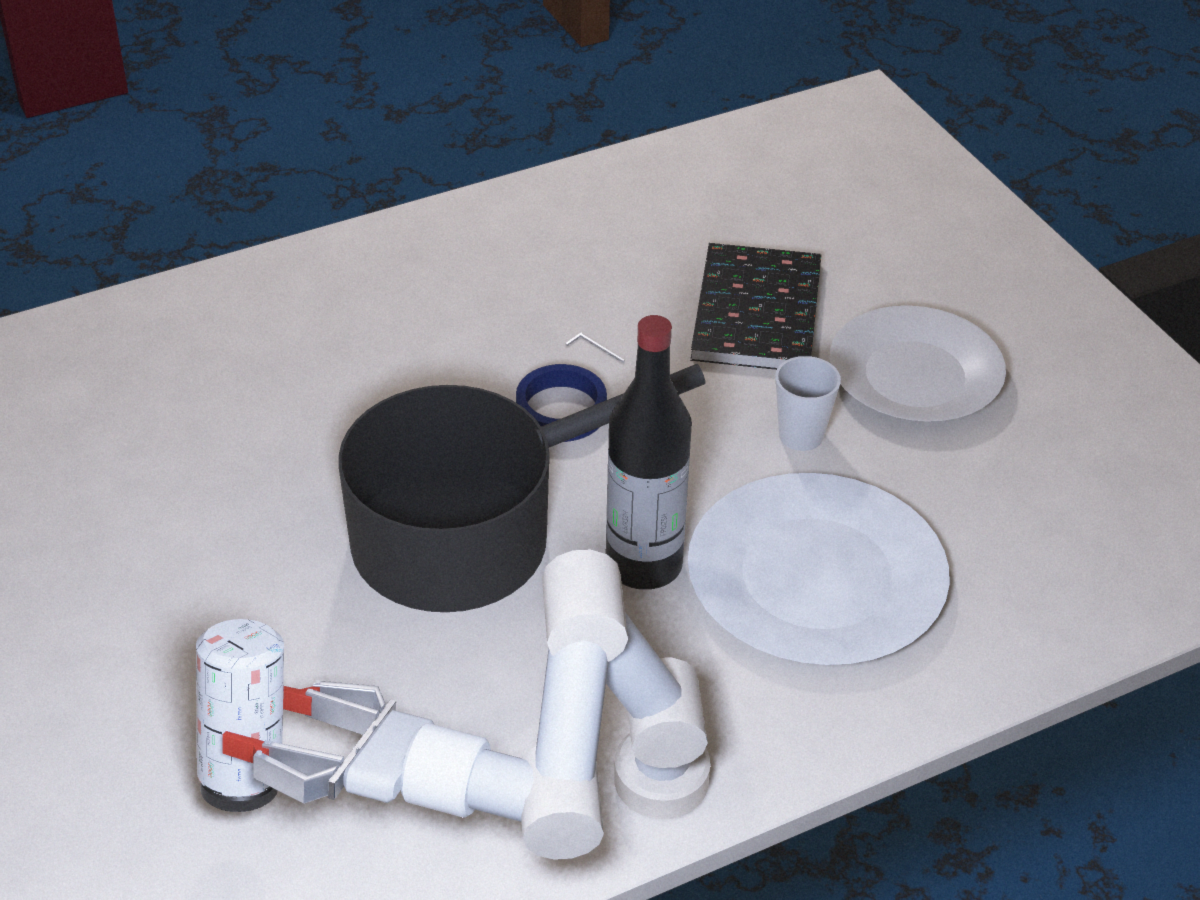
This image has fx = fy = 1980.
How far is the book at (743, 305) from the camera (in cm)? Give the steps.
True size ≈ 12.8 cm
Endpoints: (699, 301), (815, 313)
Size in pixels = √((815 - 699)² + (313 - 301)²) = 117 px
Depth = focal length · true size / size in pixels = 1980 · 12.8 / 117 = 216.6 cm
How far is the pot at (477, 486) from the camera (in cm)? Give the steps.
True size ≈ 22.2 cm
Endpoints: (471, 609), (482, 389)
Size in pixels = √((482 - 471)² + (609 - 389)²) = 220 px
Depth = focal length · true size / size in pixels = 1980 · 22.2 / 220 = 199.8 cm
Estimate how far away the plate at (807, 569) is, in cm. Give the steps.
True size ≈ 25.1 cm
Endpoints: (689, 569), (948, 569)
Size in pixels = 948 - 689 = 259 px
Depth = focal length · true size / size in pixels = 1980 · 25.1 / 259 = 191.9 cm
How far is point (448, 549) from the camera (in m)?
1.823
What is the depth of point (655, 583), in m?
1.907
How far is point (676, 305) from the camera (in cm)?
222.2
